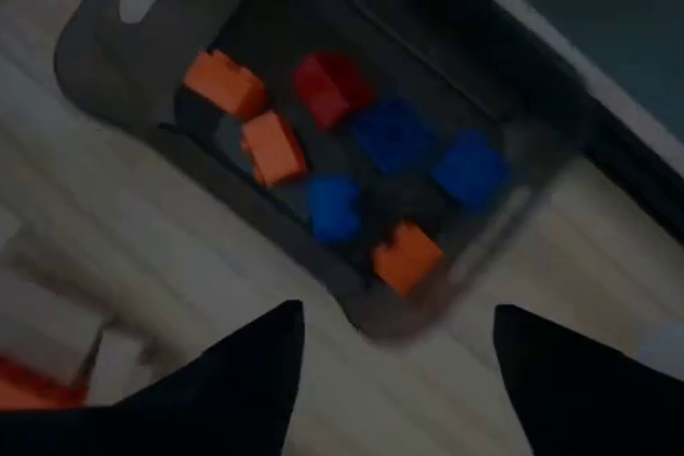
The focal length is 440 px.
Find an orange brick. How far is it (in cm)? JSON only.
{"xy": [219, 80], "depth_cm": 22.3}
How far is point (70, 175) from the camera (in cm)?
27.0
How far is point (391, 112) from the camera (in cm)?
22.9
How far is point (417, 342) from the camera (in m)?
0.269
